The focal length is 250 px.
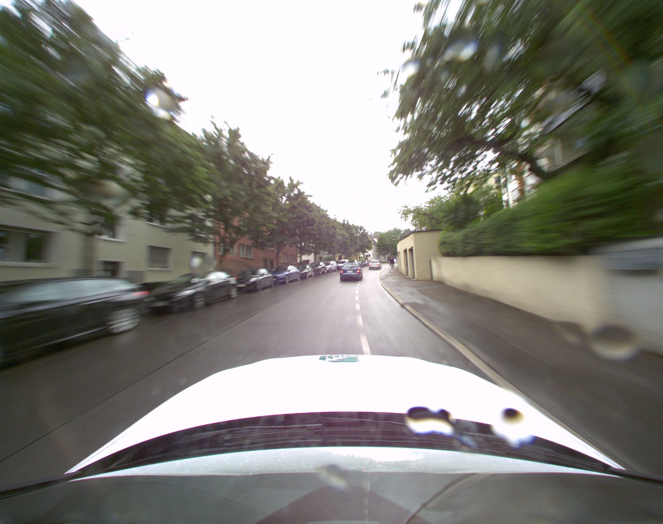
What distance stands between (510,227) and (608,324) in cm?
270

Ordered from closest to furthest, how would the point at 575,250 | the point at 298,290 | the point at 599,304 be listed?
the point at 599,304 → the point at 575,250 → the point at 298,290

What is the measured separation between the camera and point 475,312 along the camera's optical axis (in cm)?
620

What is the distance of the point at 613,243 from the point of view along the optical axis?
153 inches

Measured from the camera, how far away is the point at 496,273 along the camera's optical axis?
7.38 metres

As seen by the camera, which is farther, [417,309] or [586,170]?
[417,309]

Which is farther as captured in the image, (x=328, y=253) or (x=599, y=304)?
(x=328, y=253)

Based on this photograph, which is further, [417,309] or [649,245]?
[417,309]

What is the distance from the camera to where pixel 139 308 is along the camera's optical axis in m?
6.82

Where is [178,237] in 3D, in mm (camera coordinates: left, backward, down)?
(11140, -17541, -1592)

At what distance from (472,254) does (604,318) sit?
5137 mm

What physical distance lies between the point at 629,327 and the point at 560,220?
6.29 ft

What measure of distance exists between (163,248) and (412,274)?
17.7 metres

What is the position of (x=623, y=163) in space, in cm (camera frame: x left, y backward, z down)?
(-489, -421, -162)

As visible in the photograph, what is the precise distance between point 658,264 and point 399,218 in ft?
72.5

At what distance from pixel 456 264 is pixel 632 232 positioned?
6811mm

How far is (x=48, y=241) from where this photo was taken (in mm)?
11889

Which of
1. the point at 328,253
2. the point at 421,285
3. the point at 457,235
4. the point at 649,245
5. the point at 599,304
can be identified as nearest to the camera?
the point at 649,245

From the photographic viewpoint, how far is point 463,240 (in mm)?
9069

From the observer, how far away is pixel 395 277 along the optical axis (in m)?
20.0

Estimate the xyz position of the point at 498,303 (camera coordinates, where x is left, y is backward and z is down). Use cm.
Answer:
(-466, -712, 121)

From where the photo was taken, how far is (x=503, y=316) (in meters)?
5.69

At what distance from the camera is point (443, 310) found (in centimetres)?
665
